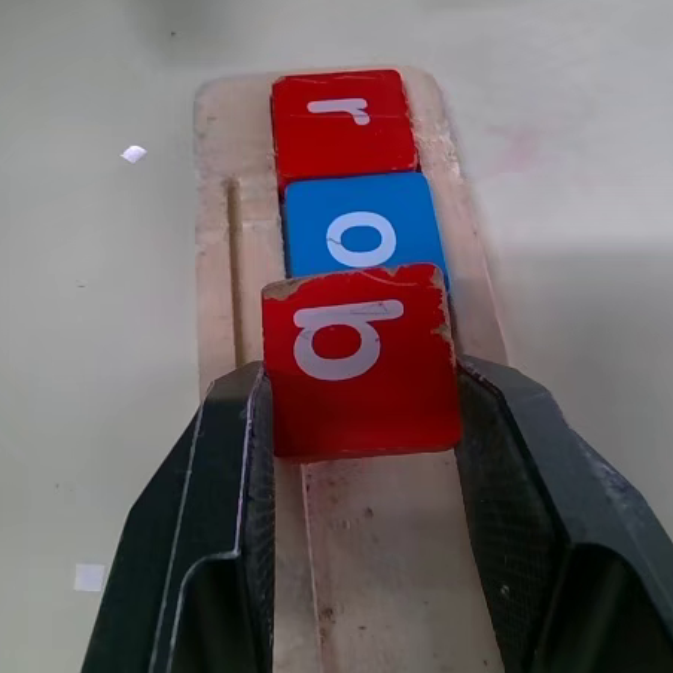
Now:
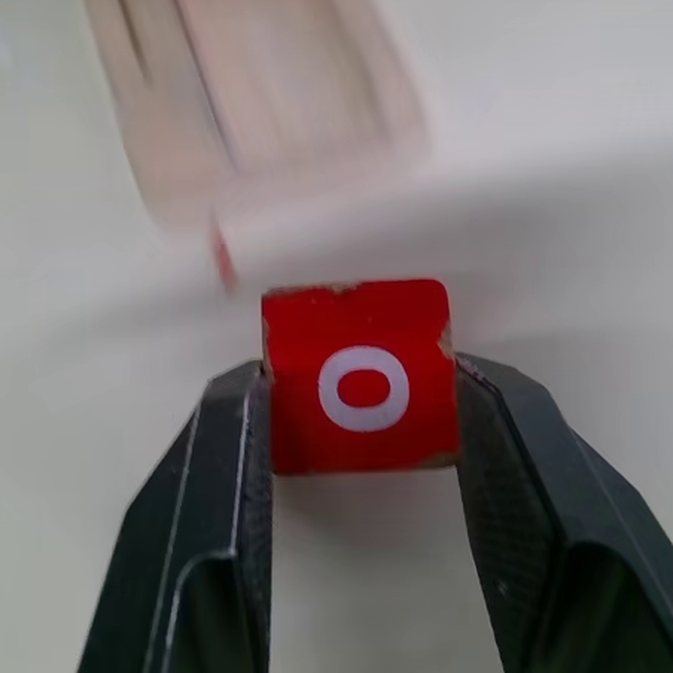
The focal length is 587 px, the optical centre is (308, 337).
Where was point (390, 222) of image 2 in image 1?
out of view
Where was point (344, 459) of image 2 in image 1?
moved
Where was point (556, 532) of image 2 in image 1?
on the gripper
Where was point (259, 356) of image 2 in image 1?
moved
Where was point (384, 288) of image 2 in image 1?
moved
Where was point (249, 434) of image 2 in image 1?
on the gripper
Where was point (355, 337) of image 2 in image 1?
moved
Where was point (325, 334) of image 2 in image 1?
moved
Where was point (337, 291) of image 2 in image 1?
moved
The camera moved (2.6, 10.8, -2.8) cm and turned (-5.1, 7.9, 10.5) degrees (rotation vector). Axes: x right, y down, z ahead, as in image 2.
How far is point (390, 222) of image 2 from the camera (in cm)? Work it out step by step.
Match in image 1: out of view, so can't triangulate
Estimated depth ≈ 11.9 cm
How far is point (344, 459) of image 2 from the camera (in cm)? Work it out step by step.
Match in image 1: it moved, so can't triangulate
Estimated depth ≈ 9.2 cm
